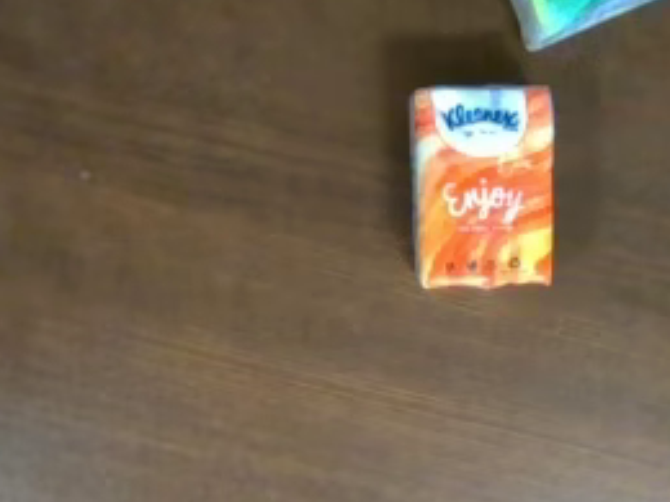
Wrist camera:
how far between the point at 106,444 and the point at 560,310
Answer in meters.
Close to 0.190 m.

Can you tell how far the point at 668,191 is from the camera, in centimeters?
Somewhere near 33.6 cm.

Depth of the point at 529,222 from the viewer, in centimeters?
30.6 cm or so.

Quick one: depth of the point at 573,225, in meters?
Close to 0.337 m.

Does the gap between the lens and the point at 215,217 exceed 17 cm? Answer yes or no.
yes

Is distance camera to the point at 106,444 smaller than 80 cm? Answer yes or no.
yes

